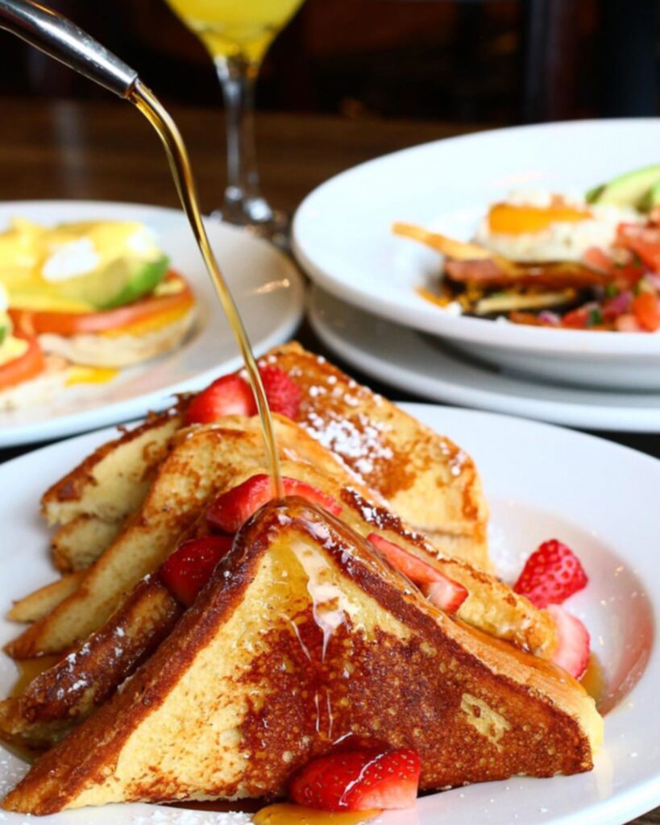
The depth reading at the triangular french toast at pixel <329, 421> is five hundred thirty-seven millimetres.
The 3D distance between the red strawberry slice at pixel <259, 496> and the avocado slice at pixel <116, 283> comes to three hundred eleven millimetres.
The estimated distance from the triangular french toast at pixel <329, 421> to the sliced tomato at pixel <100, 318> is two hundred nine millimetres.
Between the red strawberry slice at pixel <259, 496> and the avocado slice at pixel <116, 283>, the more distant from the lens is the avocado slice.
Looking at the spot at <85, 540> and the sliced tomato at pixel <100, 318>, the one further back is the sliced tomato at pixel <100, 318>.
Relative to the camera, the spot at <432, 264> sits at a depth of seven hundred twenty-five millimetres.
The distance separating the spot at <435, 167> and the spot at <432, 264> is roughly eighty-nine millimetres.
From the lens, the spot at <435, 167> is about eight hundred millimetres away.
